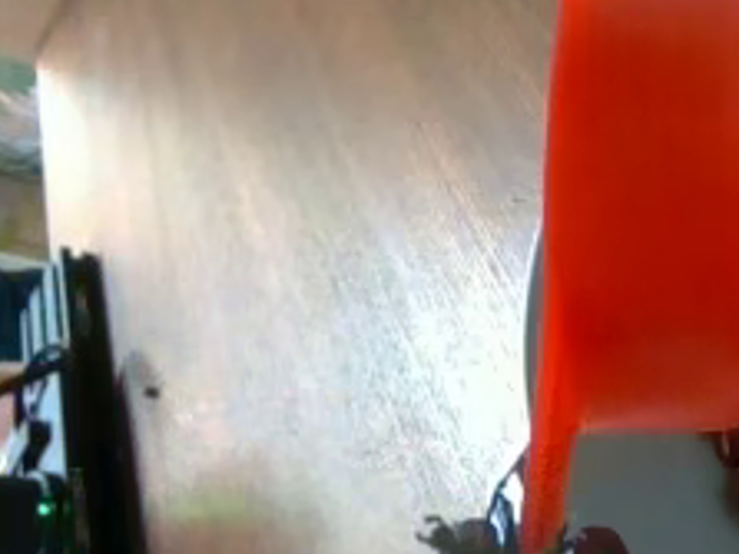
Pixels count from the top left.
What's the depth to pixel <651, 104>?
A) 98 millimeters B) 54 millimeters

A

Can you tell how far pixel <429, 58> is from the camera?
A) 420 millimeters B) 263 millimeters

A

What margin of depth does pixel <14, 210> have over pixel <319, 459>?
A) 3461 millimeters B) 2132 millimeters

B

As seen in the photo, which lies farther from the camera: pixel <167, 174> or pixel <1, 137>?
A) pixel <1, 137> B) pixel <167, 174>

A

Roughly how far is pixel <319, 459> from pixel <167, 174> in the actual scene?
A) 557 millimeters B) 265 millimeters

B

